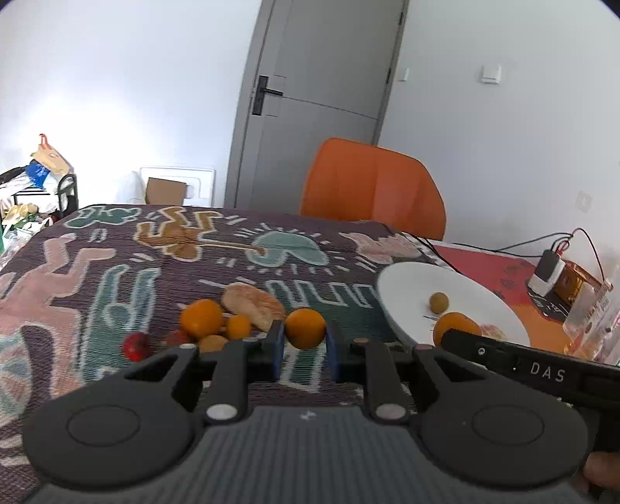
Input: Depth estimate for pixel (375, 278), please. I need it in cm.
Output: 38.7 cm
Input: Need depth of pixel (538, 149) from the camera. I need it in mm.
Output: 675 mm
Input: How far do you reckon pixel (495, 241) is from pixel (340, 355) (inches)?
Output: 41.0 in
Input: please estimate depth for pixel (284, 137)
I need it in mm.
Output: 1570 mm
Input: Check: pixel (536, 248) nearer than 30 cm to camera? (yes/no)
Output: no
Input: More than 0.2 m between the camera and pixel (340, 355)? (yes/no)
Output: no
